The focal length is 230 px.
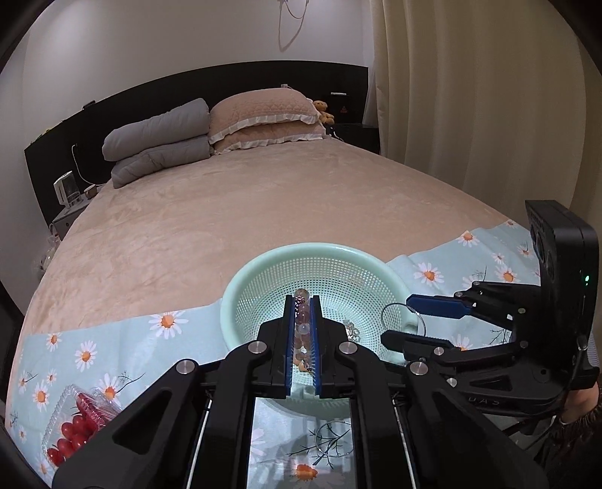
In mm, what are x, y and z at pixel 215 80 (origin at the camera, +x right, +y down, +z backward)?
(-580, -1118, -1205)

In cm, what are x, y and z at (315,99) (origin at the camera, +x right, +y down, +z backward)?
(11.0, -112.6, -153.8)

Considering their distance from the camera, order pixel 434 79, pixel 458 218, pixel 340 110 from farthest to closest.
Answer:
1. pixel 340 110
2. pixel 434 79
3. pixel 458 218

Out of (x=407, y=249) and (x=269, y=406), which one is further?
(x=407, y=249)

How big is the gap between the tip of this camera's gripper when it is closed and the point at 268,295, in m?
0.186

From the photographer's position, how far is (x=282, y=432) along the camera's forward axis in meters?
0.179

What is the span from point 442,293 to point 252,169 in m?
0.769

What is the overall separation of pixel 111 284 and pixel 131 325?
159 millimetres

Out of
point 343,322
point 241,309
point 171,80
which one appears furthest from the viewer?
point 171,80

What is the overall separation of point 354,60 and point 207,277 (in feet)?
6.868

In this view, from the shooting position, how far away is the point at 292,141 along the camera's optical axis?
1.250 meters

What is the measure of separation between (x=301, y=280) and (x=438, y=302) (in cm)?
19.9

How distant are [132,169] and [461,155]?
179.2 centimetres

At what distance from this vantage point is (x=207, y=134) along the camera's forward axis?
1.105 m

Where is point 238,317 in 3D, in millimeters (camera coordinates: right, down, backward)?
(-68, 79, -238)

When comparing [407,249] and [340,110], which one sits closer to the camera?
[407,249]

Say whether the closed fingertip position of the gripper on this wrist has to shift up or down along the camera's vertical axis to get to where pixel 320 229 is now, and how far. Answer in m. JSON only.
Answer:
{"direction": "up", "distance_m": 0.067}

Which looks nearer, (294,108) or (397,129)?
(294,108)

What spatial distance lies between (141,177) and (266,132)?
0.749 meters

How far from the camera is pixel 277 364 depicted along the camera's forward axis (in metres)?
0.071

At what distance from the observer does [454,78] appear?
81.7 cm

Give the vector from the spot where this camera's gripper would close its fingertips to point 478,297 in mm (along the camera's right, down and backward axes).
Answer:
(146, 9, -16)

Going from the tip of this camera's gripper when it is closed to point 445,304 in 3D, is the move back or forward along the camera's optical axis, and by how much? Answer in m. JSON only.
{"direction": "forward", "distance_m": 0.032}

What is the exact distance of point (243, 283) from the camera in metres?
0.259

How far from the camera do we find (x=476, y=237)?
16.26 inches

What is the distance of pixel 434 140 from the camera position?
1.177m

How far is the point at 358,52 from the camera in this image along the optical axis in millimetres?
1467
